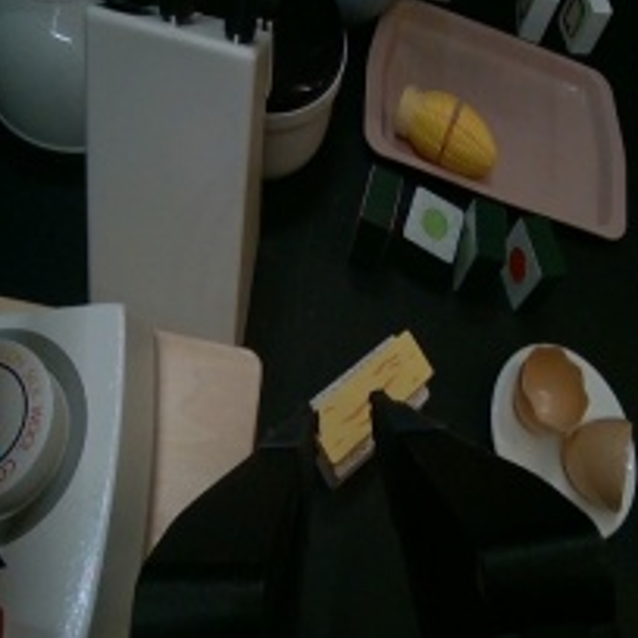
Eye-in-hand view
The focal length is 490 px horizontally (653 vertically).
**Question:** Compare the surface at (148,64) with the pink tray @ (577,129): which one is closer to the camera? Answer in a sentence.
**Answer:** The surface at (148,64) is closer to the camera.

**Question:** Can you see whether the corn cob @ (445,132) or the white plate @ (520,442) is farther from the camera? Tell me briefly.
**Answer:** Looks like the corn cob.

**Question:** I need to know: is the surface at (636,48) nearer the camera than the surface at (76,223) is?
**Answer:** no

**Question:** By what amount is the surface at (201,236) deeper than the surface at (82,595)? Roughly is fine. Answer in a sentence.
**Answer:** I'd say 0.12m.

